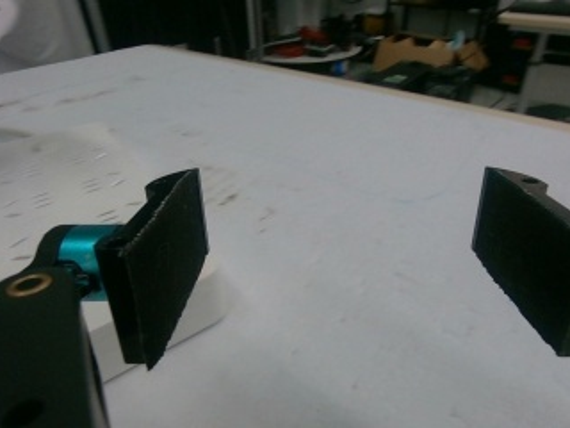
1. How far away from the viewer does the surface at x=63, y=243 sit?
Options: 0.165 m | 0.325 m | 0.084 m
0.084 m
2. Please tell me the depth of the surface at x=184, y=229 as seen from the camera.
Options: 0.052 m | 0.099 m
0.099 m
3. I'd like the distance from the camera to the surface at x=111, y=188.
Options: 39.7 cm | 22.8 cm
22.8 cm
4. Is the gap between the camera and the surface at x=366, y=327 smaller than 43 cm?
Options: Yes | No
Yes
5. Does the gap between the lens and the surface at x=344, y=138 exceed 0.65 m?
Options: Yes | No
No
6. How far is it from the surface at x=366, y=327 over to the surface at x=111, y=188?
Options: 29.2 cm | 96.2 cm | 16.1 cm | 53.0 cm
16.1 cm
